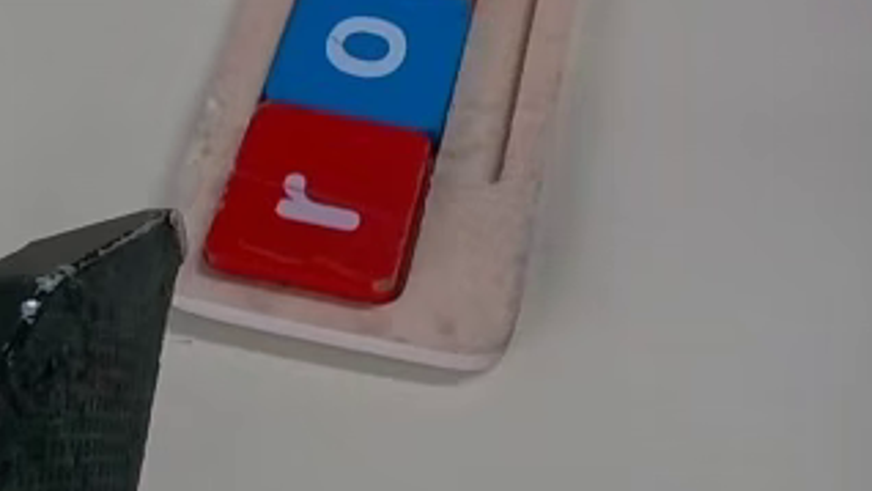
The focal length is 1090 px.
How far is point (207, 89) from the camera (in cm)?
19.1
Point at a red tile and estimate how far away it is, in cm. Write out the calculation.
Position in the image: (324, 193)
Edges: (228, 182), (415, 224)
Size in the image = sqrt((415 - 228)^2 + (224 - 182)^2) = 192 px
True size: about 3.1 cm
Distance from the camera = focal length * true size / size in the image = 1090 * 3.1 / 192 = 17.6 cm
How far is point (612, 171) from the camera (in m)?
0.19
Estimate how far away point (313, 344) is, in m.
0.17
